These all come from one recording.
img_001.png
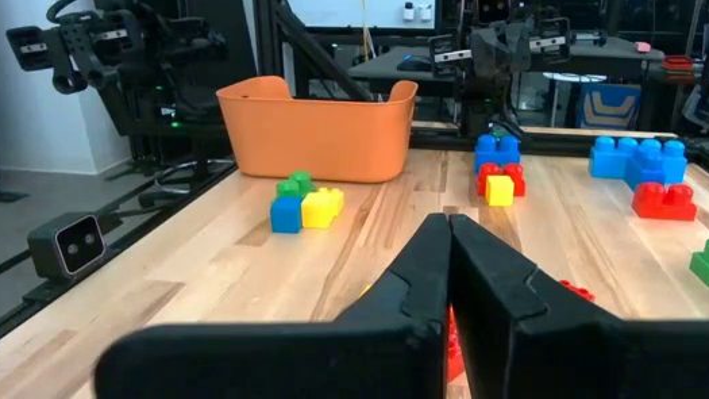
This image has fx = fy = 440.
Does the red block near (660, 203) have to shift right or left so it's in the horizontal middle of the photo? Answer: left
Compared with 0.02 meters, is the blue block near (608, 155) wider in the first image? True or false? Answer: True.
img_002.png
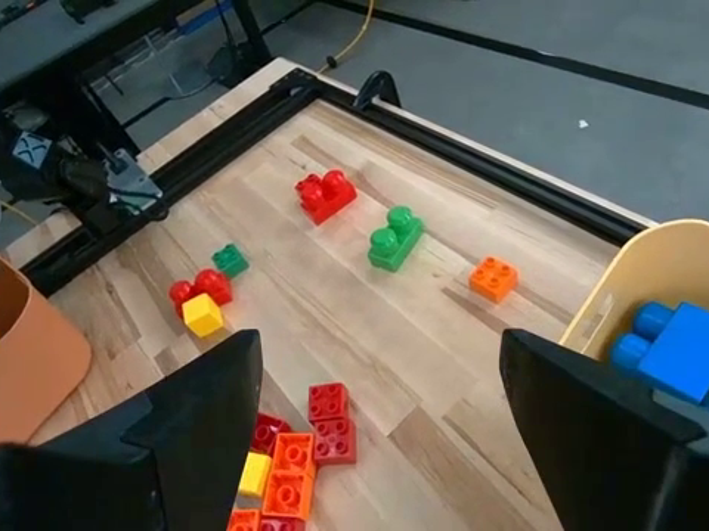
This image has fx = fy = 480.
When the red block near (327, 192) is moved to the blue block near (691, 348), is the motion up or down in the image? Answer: down
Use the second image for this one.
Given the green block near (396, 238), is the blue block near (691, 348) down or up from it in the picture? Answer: down
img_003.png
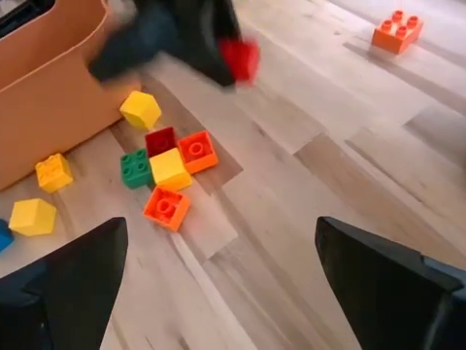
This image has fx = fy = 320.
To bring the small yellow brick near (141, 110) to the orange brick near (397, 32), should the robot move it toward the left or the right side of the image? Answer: right
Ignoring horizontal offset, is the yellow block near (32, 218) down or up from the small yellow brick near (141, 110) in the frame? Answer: down
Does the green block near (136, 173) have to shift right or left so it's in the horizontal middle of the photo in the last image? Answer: right
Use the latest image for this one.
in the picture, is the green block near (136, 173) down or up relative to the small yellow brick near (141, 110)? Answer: down
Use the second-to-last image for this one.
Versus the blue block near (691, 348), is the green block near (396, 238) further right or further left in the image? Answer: left
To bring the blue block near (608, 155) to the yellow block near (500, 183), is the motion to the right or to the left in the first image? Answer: left
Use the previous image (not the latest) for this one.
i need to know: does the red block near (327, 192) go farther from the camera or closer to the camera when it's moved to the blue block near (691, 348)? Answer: closer
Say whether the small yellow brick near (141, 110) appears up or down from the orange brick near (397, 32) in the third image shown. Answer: down
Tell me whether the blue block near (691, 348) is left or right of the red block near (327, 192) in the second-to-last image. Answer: right
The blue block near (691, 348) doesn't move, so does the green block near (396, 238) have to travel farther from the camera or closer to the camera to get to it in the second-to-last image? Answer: closer
